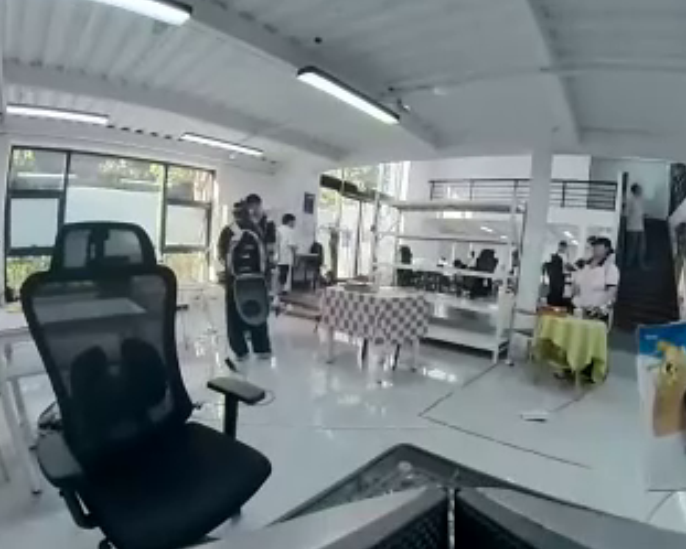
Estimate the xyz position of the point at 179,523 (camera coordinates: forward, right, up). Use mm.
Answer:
(715, -456, -593)

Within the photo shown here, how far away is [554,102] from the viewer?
2.50m

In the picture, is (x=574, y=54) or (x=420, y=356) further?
(x=420, y=356)

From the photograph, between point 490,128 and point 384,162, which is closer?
point 490,128

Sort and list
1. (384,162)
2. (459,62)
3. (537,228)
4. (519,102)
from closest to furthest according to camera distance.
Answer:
(459,62) → (519,102) → (537,228) → (384,162)

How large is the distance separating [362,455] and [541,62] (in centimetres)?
297.3

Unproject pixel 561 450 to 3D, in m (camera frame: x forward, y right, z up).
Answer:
(1.568, 1.304, -1.103)

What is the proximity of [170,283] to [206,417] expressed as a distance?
1.43m

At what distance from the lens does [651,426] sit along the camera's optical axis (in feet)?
0.51

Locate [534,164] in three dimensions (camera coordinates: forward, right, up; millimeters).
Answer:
(3512, 2207, 1421)

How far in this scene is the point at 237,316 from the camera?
145.22 inches

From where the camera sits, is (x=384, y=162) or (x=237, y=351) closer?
(x=237, y=351)

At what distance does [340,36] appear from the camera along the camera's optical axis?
2570mm

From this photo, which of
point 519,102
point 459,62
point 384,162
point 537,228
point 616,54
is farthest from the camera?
point 384,162

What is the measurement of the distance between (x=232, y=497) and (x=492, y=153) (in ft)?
14.33

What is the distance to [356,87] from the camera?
3405mm

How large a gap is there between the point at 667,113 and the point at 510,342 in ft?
10.06

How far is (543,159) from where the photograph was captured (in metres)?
3.43

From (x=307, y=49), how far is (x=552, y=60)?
2026 mm

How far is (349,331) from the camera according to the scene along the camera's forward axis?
120.52 inches

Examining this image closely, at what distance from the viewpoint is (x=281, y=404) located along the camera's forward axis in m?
2.46

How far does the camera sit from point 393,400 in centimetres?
248.3

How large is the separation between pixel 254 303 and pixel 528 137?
3727mm
